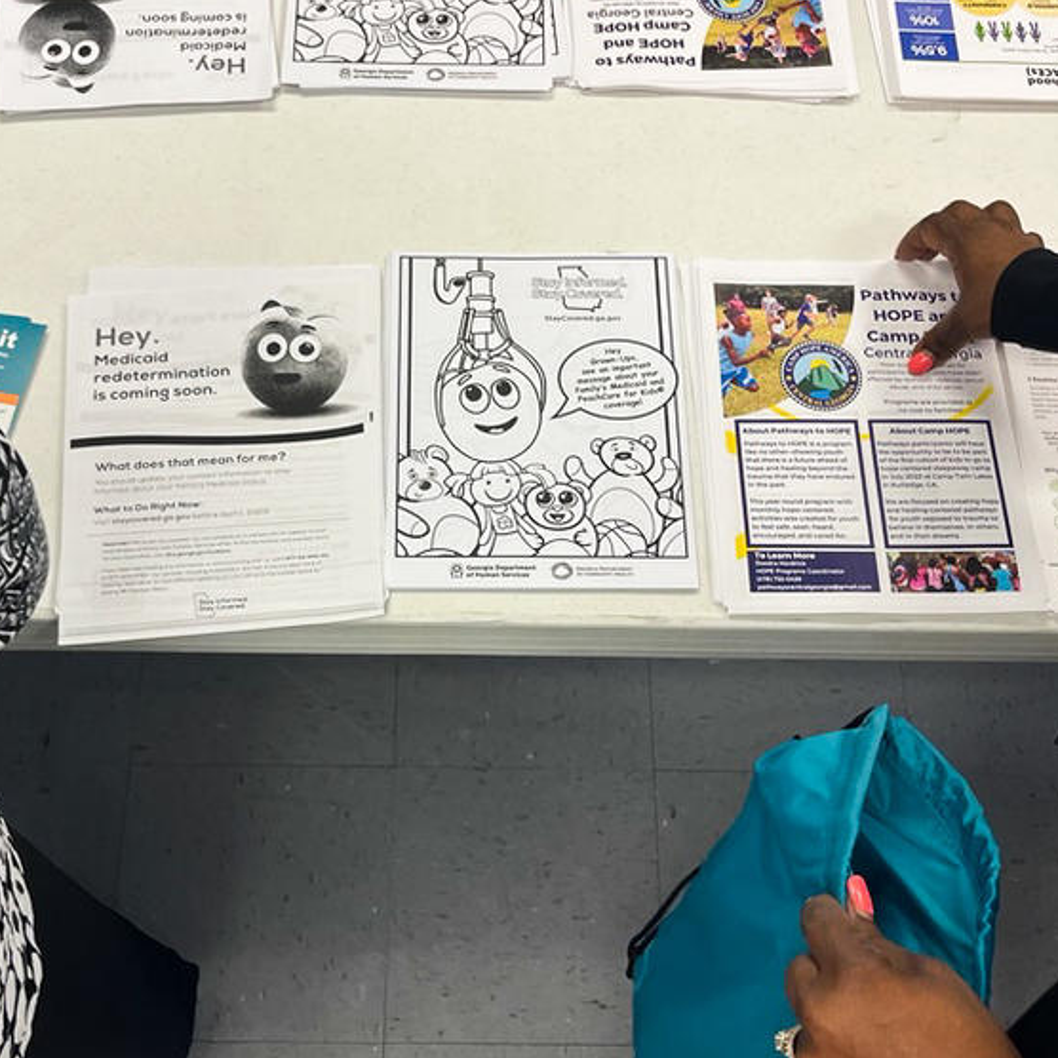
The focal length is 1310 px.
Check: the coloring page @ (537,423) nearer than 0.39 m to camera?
No.
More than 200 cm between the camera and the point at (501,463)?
No.
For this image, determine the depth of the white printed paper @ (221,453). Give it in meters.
Depth: 0.901 m.
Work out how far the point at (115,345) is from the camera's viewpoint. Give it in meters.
0.926 m.
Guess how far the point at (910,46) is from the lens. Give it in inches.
The depth is 41.2 in.
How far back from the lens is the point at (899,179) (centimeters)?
Roughly 101.2 cm.
